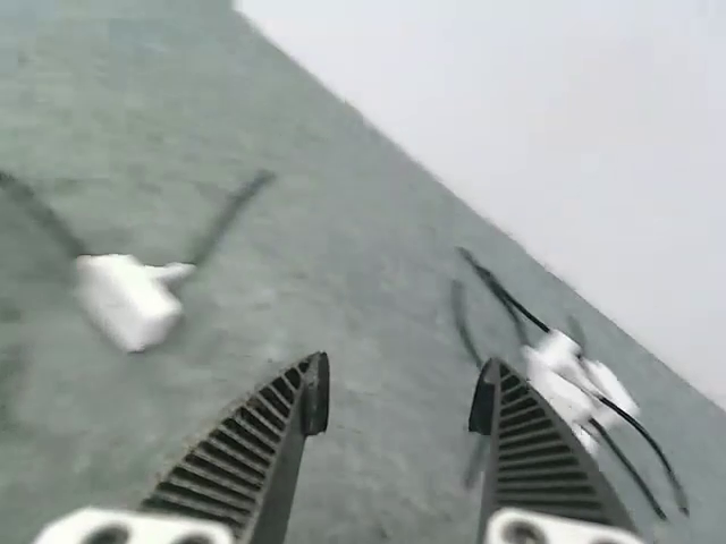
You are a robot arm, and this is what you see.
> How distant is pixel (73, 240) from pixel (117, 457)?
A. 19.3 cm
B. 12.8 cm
B
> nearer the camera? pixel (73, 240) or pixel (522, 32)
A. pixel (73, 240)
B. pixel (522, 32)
A
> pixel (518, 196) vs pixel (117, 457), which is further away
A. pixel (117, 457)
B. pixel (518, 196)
B
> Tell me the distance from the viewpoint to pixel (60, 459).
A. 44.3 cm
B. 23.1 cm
B
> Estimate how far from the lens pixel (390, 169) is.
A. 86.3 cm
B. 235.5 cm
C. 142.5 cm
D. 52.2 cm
D
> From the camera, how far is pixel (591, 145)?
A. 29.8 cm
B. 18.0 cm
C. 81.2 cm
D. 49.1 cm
D
